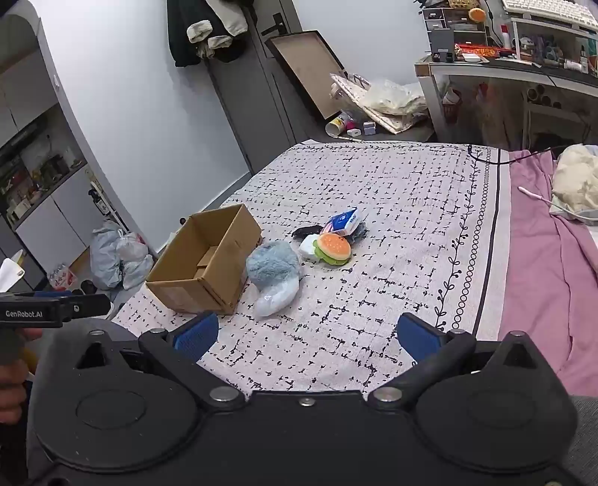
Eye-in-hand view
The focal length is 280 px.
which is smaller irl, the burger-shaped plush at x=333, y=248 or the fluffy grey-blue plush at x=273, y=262 burger-shaped plush
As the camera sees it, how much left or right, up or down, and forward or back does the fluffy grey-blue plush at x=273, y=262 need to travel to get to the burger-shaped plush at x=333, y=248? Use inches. right: 3.6, up: 0.8 and forward: 0.5
